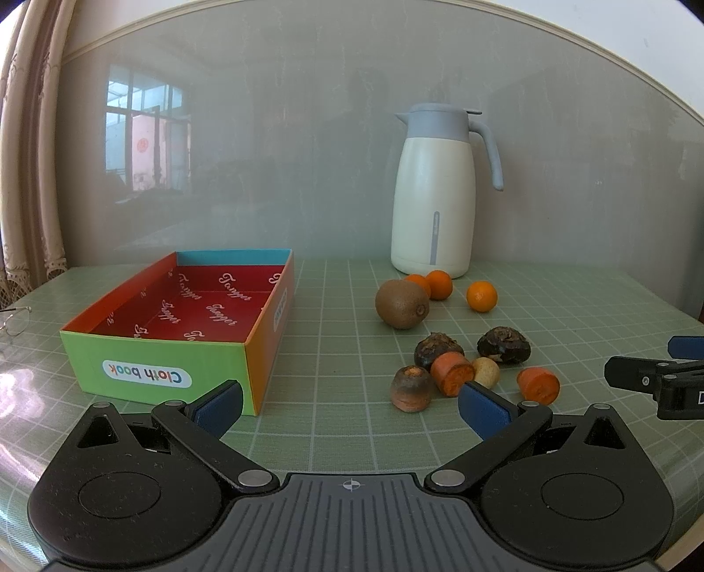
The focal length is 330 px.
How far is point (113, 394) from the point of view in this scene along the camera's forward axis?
205 mm

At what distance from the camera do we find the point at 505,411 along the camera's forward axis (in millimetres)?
95

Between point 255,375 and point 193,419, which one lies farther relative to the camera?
point 255,375

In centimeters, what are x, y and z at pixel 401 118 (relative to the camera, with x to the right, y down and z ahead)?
(7.9, -29.2, 45.3)

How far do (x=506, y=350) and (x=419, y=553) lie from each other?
25.6 cm

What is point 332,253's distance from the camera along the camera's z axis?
1.989ft

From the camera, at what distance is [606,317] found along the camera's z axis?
370mm

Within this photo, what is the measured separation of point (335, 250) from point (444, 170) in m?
0.254

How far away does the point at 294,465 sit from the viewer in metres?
0.175

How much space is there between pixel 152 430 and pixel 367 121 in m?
0.574

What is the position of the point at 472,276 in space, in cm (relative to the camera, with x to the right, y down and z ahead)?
(19.5, -4.5, 50.5)

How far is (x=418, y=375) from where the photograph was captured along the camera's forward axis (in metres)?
0.222

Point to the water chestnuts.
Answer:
[504, 345]

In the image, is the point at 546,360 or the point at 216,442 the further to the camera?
the point at 546,360

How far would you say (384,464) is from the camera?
179 millimetres

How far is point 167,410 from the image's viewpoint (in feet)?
0.279

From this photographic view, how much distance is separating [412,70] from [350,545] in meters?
0.646

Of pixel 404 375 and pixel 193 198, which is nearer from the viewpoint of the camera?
pixel 404 375
